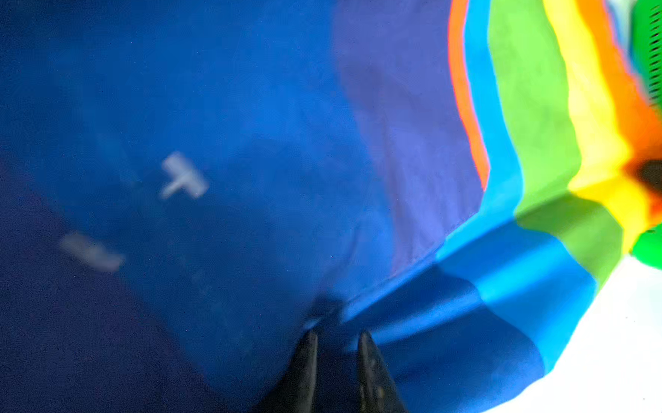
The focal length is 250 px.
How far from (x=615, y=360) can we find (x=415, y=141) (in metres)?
0.35

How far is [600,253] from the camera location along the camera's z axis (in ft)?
0.51

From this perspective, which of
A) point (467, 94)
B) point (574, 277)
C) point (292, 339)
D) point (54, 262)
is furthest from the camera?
point (574, 277)

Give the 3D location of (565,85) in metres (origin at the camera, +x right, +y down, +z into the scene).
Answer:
(0.147, -0.071, 0.155)

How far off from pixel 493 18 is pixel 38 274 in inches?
7.62

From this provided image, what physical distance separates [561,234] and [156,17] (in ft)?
0.67

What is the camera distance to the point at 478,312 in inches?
4.76

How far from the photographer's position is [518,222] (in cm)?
14.0

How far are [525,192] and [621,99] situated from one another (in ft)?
0.45

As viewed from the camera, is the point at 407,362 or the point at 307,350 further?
the point at 407,362

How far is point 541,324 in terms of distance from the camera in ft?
0.42

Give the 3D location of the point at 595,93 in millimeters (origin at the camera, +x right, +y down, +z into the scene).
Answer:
(185, -74, 171)

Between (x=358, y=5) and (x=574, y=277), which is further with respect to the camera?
(x=574, y=277)

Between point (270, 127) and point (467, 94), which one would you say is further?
point (467, 94)

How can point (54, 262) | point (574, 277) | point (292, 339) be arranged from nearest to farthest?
point (54, 262)
point (292, 339)
point (574, 277)

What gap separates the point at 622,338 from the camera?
0.900 feet

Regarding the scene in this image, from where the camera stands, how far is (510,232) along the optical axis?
0.448 feet

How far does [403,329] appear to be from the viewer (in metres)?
0.10

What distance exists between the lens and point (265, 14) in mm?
73

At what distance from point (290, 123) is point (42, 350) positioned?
0.08m

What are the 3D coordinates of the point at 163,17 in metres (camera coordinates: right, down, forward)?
(-0.044, -0.046, 0.066)

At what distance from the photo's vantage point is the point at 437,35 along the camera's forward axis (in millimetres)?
105

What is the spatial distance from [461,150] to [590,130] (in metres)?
0.13
